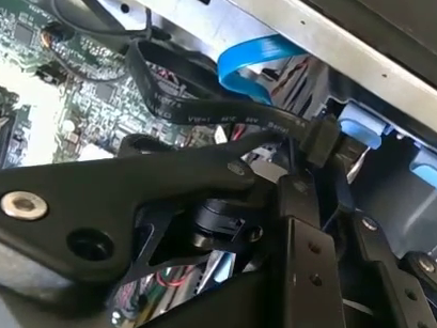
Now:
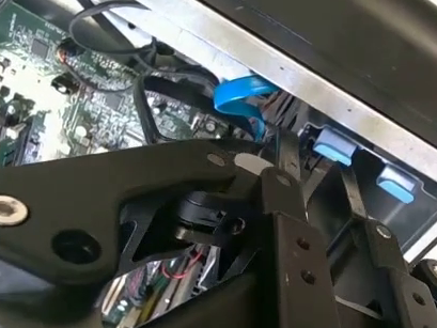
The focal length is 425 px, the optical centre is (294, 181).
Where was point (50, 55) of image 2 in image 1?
[35, 40]
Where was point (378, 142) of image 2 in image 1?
[418, 116]
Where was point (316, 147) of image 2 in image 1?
[339, 124]
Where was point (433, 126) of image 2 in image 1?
out of view
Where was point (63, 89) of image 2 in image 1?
[49, 78]
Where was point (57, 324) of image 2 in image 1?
on the gripper
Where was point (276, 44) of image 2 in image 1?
out of view
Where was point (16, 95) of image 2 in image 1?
out of view
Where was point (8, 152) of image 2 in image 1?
out of view
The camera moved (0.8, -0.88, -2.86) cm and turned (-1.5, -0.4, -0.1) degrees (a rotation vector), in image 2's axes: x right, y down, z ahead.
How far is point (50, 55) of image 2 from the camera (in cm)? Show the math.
Same point in image 1: (35, 40)
Lens distortion: small
With the camera's turn undone = (35, 40) rotated by (1.5, 0.4, 0.1) degrees = (37, 28)
Shift in y = 28 − 55 = -27 px
Pixels from centre = 28 − 181 = -153 px
Depth = (focal length × move down − pixels from centre × move ahead) / shift = (425 × (-0.88) − (-153) × (-2.86)) / (-27) = (-374 − 437.58) / (-27) = -811.58 / (-27) = 30.1 cm
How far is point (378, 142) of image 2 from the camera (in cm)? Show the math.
Same point in image 1: (418, 116)
Lens distortion: small
With the camera's turn undone = (418, 116) rotated by (1.5, 0.4, 0.1) degrees = (422, 105)
Shift in x = 422 − 378 = 44 px
Pixels from centre = 422 − 294 = 128 px
Depth = (focal length × move right − pixels from centre × move ahead) / shift = (425 × 0.8 − 128 × (-2.86)) / 44 = (340 − (-366.08)) / 44 = 706.08 / 44 = 16.0 cm
